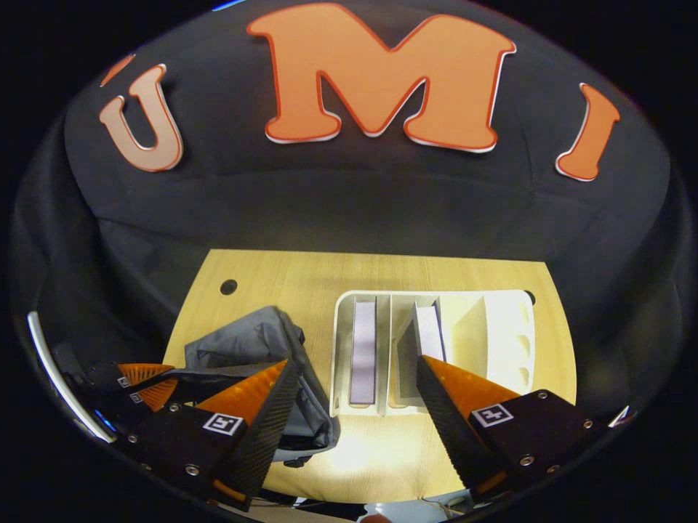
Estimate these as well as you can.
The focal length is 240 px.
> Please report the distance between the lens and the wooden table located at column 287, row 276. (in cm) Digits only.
62.2
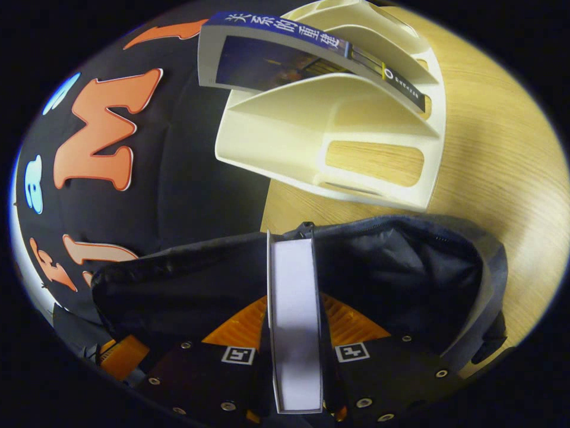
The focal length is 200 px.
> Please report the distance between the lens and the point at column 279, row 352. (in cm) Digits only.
8.1
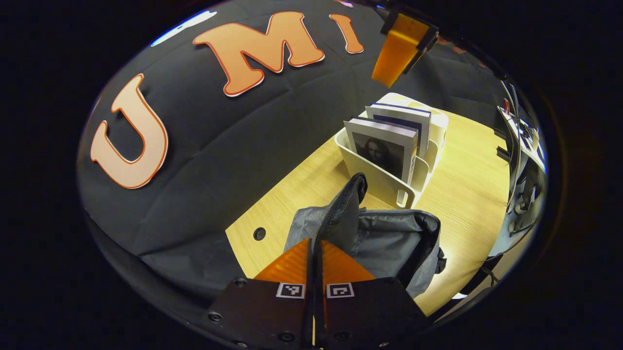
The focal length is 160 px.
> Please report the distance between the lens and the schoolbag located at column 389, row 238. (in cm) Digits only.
32.2
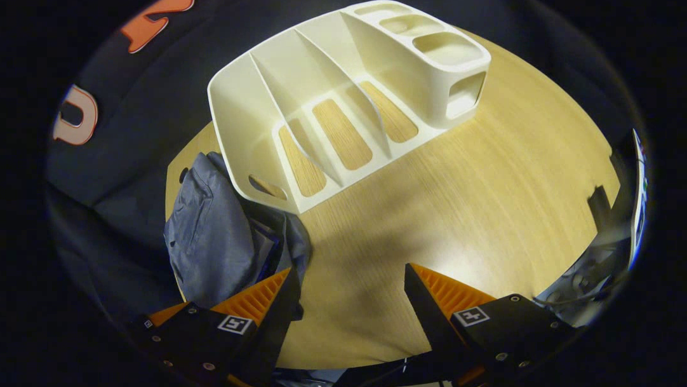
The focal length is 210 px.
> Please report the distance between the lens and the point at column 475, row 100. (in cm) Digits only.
21.7
